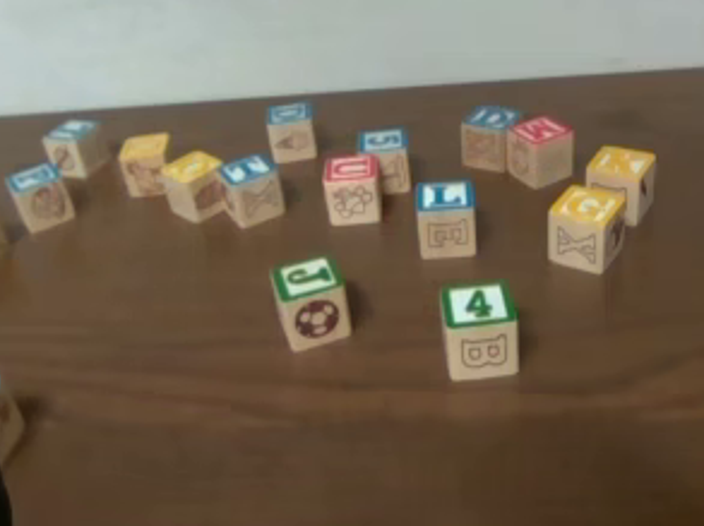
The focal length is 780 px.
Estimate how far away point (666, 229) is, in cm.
41.8
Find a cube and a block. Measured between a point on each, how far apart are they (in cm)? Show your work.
Cube: at (585, 243), depth ≈ 38.6 cm
Block: at (306, 282), depth ≈ 36.4 cm
Difference across the image ≈ 13.7 cm
Depth difference = 38.6 - 36.4 = 2.2 cm
Total distance = sqrt(difference across the image^2 + depth difference^2) = sqrt(13.7^2 + 2.2^2) = 13.9 cm
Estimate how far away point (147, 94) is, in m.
0.639
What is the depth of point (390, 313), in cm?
38.4
